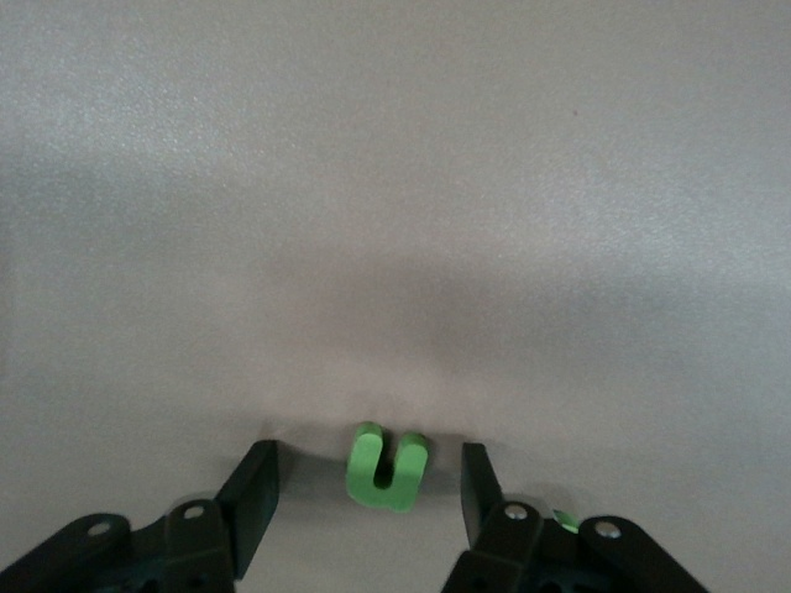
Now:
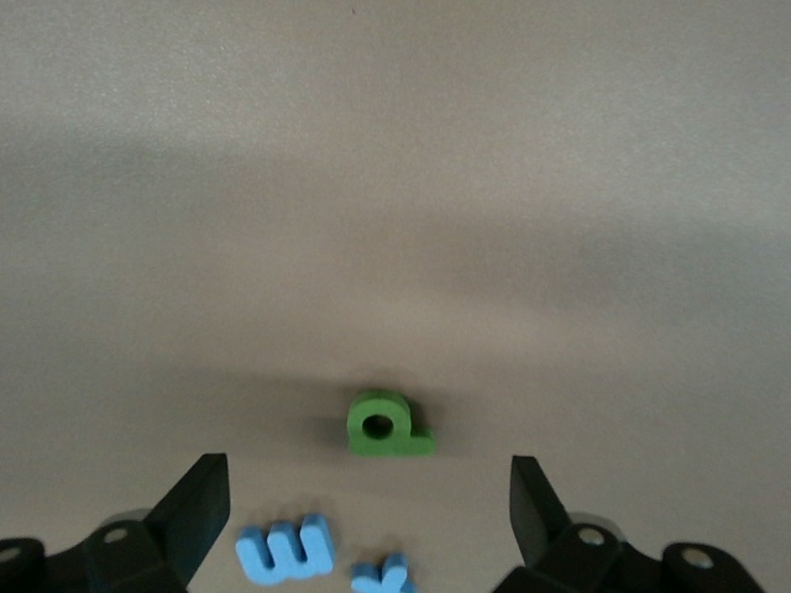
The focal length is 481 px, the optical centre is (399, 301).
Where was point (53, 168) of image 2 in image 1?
[220, 255]
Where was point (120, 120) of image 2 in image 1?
[306, 207]
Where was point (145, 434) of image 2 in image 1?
[275, 561]
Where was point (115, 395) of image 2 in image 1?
hidden
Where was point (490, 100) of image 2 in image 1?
[704, 213]
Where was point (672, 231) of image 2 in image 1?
out of view
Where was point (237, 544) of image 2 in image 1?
out of view
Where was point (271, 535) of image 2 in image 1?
out of view
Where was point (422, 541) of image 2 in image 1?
out of view
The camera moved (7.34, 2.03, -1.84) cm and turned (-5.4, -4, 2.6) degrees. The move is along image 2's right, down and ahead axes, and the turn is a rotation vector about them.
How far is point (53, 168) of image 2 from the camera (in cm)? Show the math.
Same point in image 1: (220, 255)
Lens distortion: small
With the camera's turn undone = (220, 255) rotated by (5.4, 4, -2.6) degrees = (252, 218)
Disparity in x = 252 - 53 = 199 px
Pixels from centre = 252 - 399 = -147 px
Depth = (focal length × move right - pixels from centre × move ahead) / disparity = (481 × 7.34 - (-147) × (-1.84)) / 199 = (3530.54 - 270.48) / 199 = 3260.06 / 199 = 16.4 cm
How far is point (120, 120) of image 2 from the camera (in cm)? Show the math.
Same point in image 1: (306, 207)
Lens distortion: small
With the camera's turn undone = (306, 207) rotated by (5.4, 4, -2.6) degrees = (333, 164)
Disparity in x = 333 - 120 = 213 px
Pixels from centre = 333 - 399 = -66 px
Depth = (focal length × move right - pixels from centre × move ahead) / disparity = (481 × 7.34 - (-66) × (-1.84)) / 213 = (3530.54 - 121.44) / 213 = 3409.1 / 213 = 16.0 cm
